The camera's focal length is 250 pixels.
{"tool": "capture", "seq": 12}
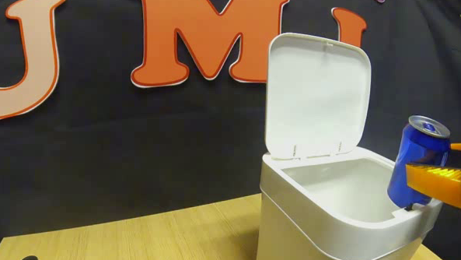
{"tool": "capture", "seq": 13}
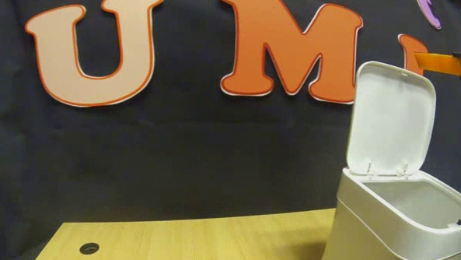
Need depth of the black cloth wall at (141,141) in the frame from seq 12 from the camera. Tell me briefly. Around 0.513 m.
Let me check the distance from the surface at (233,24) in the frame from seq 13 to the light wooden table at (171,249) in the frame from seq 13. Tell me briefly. Estimated: 0.590 m.
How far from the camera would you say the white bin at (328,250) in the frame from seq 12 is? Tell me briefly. Roughly 0.190 m from the viewpoint.
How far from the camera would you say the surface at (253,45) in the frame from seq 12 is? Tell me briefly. It's 0.549 m away.
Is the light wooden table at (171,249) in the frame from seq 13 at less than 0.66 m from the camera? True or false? True
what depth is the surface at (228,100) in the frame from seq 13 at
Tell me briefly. Its depth is about 0.551 m.
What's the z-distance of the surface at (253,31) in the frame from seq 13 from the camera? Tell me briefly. 0.518 m, roughly.
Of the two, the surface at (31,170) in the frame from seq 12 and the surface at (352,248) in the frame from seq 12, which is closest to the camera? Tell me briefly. Looks like the surface at (352,248) in the frame from seq 12.
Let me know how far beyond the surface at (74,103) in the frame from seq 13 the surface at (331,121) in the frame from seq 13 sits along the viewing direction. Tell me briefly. I'd say 0.158 m.
